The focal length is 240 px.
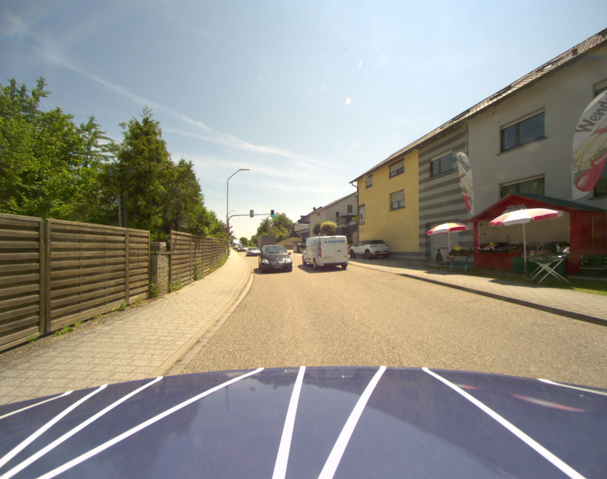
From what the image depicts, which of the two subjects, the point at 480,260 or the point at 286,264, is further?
the point at 286,264

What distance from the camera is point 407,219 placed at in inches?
691

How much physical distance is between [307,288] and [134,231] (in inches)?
228

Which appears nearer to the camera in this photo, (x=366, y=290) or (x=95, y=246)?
(x=95, y=246)

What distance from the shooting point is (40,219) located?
924 cm

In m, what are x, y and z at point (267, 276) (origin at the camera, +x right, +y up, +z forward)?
(-1.94, -2.02, 12.63)

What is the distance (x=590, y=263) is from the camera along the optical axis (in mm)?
7209

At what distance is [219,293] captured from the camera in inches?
312

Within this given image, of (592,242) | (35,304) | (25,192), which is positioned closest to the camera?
(35,304)

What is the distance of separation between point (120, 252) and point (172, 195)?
295cm

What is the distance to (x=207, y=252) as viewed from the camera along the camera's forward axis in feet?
38.4

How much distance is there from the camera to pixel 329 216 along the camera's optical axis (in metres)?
42.8

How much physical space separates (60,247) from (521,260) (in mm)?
13277

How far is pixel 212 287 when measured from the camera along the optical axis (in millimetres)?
8724

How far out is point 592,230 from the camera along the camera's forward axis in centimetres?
779

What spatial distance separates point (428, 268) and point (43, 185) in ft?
58.1

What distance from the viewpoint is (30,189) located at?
364 inches

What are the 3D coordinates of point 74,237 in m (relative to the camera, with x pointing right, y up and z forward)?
(-4.07, 0.03, 4.23)

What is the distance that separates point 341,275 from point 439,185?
879cm

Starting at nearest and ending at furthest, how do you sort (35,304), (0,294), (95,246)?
1. (0,294)
2. (35,304)
3. (95,246)

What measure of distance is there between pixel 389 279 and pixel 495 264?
4.33 metres

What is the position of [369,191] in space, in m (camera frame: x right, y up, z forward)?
(6.16, 4.43, 22.56)

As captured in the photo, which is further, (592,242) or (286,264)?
(286,264)
